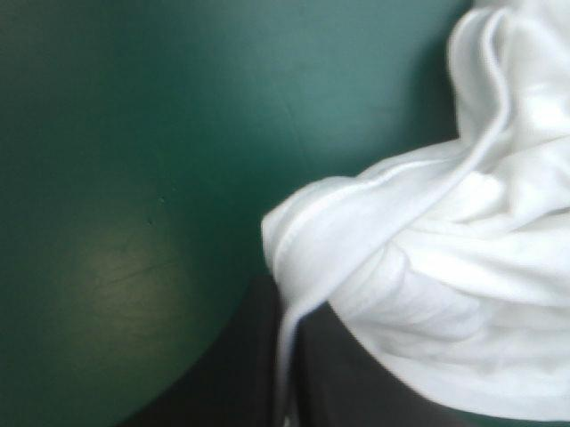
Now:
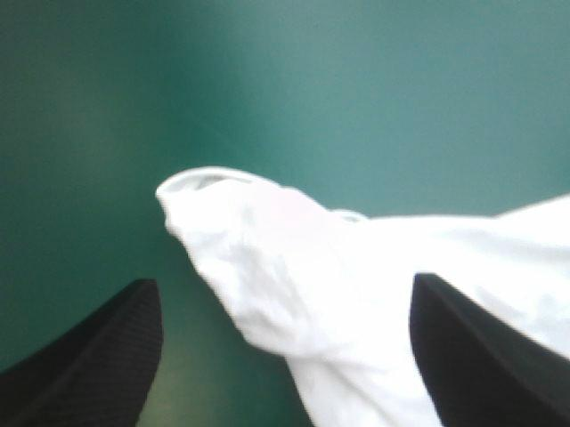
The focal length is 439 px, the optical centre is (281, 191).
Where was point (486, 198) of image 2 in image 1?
out of view
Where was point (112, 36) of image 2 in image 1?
out of view
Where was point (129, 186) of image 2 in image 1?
out of view
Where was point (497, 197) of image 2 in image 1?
out of view
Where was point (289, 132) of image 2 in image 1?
out of view
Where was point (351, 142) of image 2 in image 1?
out of view
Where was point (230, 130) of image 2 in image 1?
out of view
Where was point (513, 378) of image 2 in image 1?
on the gripper
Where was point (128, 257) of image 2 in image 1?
out of view
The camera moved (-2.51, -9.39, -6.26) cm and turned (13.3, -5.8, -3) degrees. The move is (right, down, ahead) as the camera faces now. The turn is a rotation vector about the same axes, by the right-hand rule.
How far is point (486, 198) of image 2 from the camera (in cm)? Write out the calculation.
Same point in image 1: out of view, so can't triangulate
Depth ≈ 28.2 cm
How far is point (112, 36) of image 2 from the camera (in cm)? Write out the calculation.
Same point in image 1: out of view, so can't triangulate
Depth ≈ 33.3 cm
